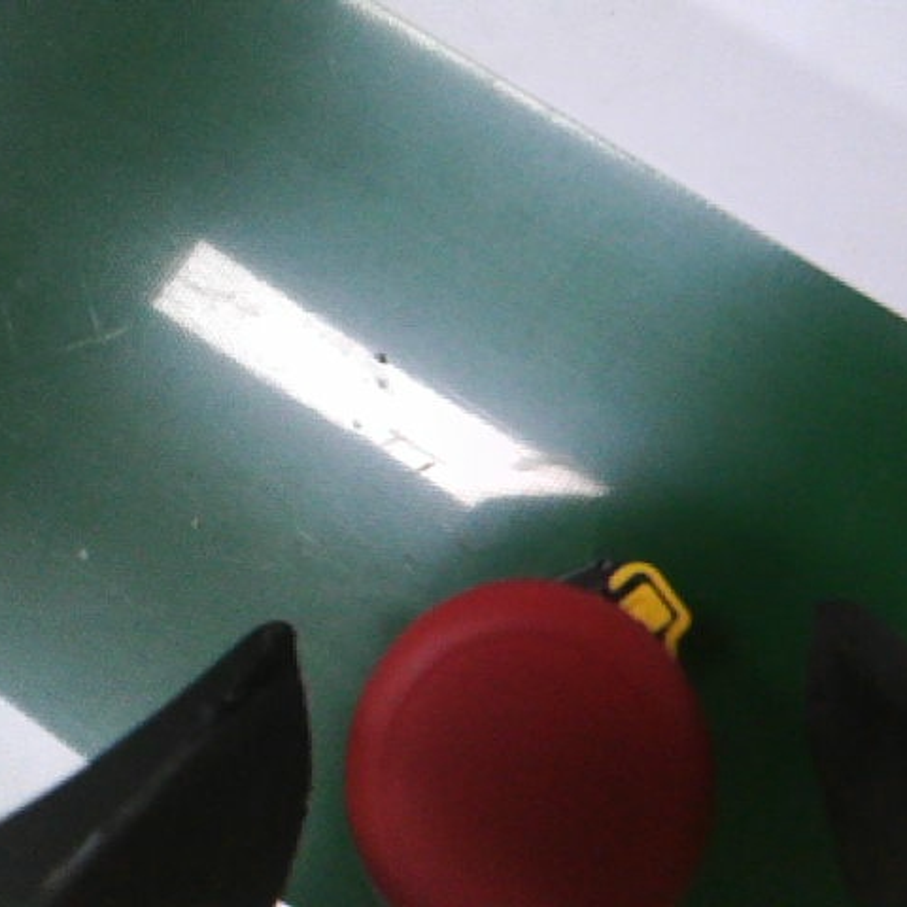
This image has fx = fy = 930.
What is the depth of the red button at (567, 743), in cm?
10.9
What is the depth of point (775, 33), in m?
0.257
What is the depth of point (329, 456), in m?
0.175
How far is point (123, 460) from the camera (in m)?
0.175
